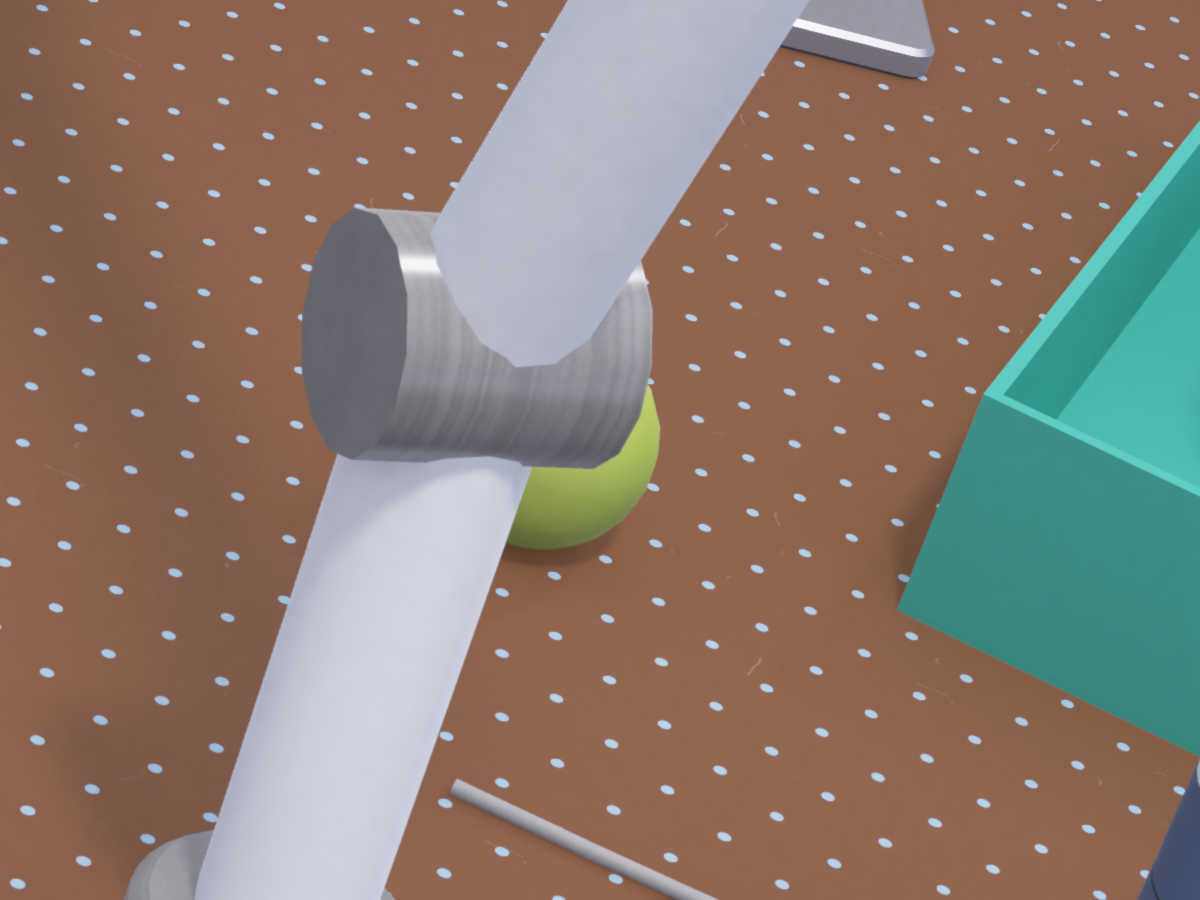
The real-world distance between the spot at (219, 420) and the spot at (246, 745) is approximately 0.29 m.
A straight line from the spot at (1158, 204) to the spot at (1133, 681) would be 0.20 m long.
The camera's distance to the spot at (219, 420) is greater than its distance to the spot at (246, 745) by 0.27 m.
The distance from the camera to the spot at (1133, 681) is 1.43 m.
